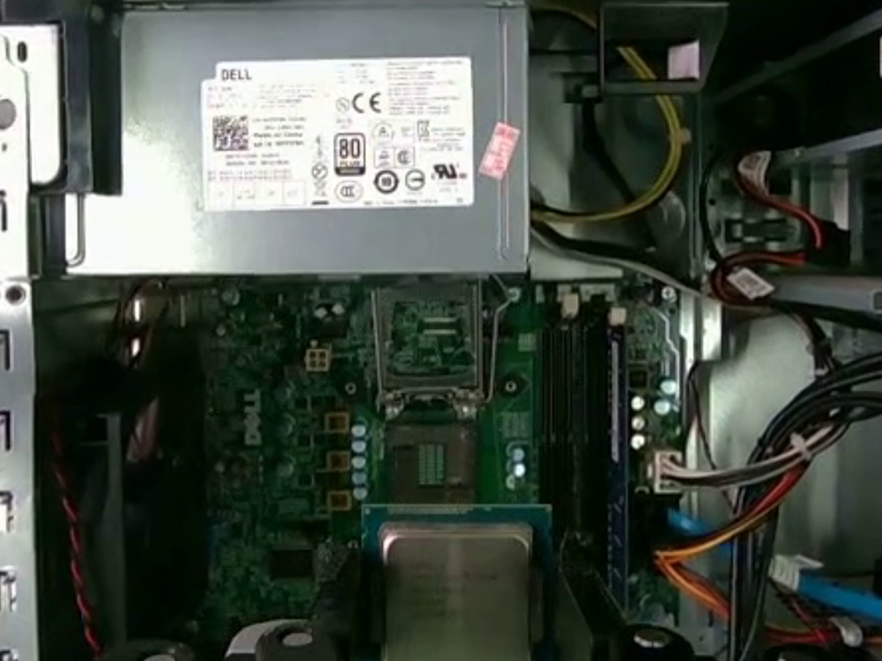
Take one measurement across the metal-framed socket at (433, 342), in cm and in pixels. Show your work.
Physical size ≈ 4.9 cm
Edge pixels: (376, 346), (481, 339)
Size in pixels = √((481 − 376)² + (346 − 339)²) = 105 px
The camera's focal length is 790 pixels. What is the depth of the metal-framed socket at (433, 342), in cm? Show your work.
Distance = focal length × physical size ÷ size in pixels = 790 × 4.9 ÷ 105 = 36.9 cm
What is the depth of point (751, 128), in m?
0.340
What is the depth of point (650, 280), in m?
0.367
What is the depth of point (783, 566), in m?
0.336
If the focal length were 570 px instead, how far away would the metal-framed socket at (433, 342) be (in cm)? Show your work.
Distance = focal length × physical size ÷ size in pixels = 570 × 4.9 ÷ 105 = 26.6 cm
